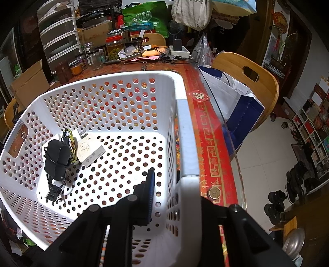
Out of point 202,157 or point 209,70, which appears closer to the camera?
point 202,157

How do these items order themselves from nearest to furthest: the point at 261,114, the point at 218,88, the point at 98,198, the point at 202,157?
the point at 98,198 < the point at 202,157 < the point at 261,114 < the point at 218,88

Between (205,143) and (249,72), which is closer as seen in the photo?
(205,143)

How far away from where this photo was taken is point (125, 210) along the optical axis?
0.068 meters

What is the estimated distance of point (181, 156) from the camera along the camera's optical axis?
0.083 m

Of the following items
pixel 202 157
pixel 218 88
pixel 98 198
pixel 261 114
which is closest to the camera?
pixel 98 198

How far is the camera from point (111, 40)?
18.10 inches

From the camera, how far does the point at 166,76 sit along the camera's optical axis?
0.157 m

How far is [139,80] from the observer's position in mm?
169

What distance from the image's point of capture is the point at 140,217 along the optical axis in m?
0.070

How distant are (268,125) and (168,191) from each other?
203.9cm

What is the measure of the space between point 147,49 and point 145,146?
59.8cm

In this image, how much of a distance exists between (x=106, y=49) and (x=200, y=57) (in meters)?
0.569

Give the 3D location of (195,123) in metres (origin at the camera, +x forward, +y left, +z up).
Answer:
(0.285, -0.075, 0.041)

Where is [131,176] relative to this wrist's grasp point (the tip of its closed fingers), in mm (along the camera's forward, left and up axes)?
(70, 55, -22)

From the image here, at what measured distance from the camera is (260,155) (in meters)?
1.131

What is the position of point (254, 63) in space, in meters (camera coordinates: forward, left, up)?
(0.360, -0.392, 0.336)

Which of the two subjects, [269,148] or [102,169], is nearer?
[102,169]

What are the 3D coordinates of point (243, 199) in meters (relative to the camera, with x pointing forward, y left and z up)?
(0.176, -0.145, -0.107)

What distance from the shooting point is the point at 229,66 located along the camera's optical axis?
1.535 feet

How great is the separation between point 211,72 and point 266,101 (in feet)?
0.969

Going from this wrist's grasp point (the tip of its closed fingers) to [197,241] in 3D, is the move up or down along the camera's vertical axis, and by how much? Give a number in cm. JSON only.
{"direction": "down", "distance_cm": 1.9}

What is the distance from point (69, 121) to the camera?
22.1 cm

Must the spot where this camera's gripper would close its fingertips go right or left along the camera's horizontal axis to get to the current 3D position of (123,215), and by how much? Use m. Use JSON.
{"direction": "left", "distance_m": 0.025}

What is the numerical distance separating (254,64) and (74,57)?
94.8 centimetres

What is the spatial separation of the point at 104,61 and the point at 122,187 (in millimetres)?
686

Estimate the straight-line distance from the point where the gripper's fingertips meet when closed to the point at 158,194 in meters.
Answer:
0.075
